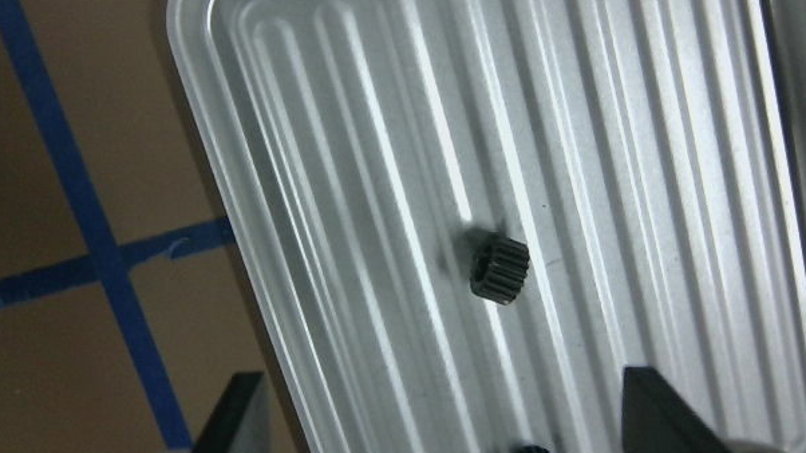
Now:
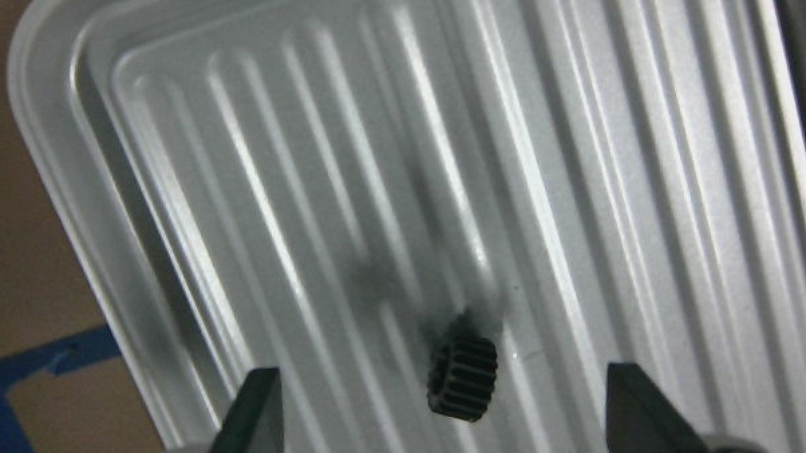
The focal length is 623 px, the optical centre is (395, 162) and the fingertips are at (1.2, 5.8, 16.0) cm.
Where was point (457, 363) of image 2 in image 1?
[498, 256]
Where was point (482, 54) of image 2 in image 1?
[528, 16]
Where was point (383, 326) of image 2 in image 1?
[437, 231]
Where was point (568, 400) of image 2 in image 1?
[580, 300]
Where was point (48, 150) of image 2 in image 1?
[190, 71]
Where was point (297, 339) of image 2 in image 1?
[368, 238]
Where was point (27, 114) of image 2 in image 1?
[177, 42]
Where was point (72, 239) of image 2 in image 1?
[205, 147]
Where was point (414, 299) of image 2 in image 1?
[463, 210]
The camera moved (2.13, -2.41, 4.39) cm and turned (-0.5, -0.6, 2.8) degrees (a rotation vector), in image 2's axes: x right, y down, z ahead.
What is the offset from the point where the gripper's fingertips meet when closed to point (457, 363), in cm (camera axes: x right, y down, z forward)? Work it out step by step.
Same point in image 1: (498, 256)
Lens distortion: small
Corrected for the turn = (498, 256) rotated by (0.5, 0.6, -2.8) degrees = (509, 245)
Shift in y = 245 − 363 = -118 px
Pixels from centre = 245 − 162 = 83 px
Depth = (focal length × move down − pixels from centre × move ahead) / shift = (623 × (-2.41) − 83 × 4.39) / (-118) = (-1501.43 − 364.37) / (-118) = -1865.8 / (-118) = 15.8 cm
Right of the camera = (x − centre x) × depth / focal length = (457 − 395) × 15.8 / 623 = 1.6 cm
Down from the camera = (y − centre y) × depth / focal length = (363 − 162) × 15.8 / 623 = 5.1 cm
From the fingertips = (right, down, depth) − fingertips = (1.6, 5.1, 15.8) − (1.2, 5.8, 16.0) = (0.4, -0.7, -0.2) cm
Between the fingers? yes
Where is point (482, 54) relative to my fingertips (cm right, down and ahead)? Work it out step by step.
Same point in image 1: (528, 16)
Lens distortion: small
Corrected for the turn = (528, 16) rotated by (0.5, 0.6, -2.8) degrees = (528, 3)
Shift in y = 3 − 54 = -51 px
Pixels from centre = 3 − 162 = -159 px
Depth = (focal length × move down − pixels from centre × move ahead) / shift = (623 × (-2.41) − (-159) × 4.39) / (-51) = (-1501.43 − (-698.01)) / (-51) = -803.42 / (-51) = 15.8 cm
Right of the camera = (x − centre x) × depth / focal length = (482 − 395) × 15.8 / 623 = 2.2 cm
Down from the camera = (y − centre y) × depth / focal length = (54 − 162) × 15.8 / 623 = -2.7 cm
From the fingertips = (right, down, depth) − fingertips = (2.2, -2.7, 15.8) − (1.2, 5.8, 16.0) = (1.0, -8.5, -0.2) cm
Between the fingers? no
